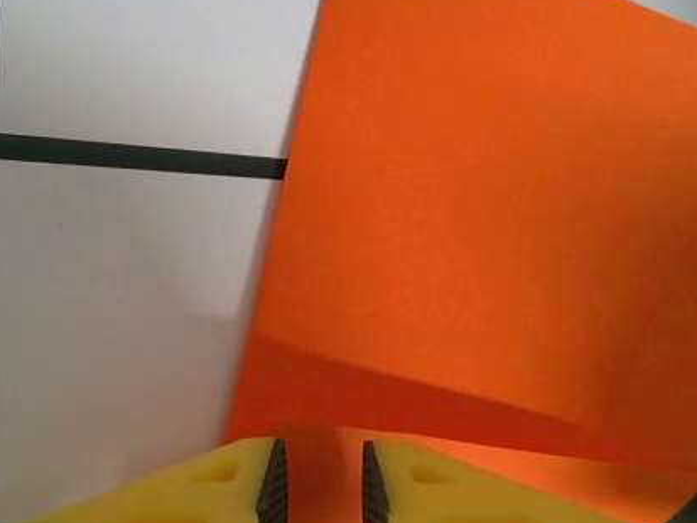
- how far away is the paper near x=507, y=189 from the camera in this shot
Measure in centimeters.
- That's 15.0 cm.
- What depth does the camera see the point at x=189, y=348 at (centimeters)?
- I'd estimate 11.2 cm.
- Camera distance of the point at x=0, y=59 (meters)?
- Roughly 0.096 m.
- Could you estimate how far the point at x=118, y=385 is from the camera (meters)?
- Roughly 0.106 m from the viewpoint.
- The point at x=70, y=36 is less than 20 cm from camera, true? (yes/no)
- Yes.
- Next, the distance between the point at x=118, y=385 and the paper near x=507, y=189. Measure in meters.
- It's about 0.091 m.
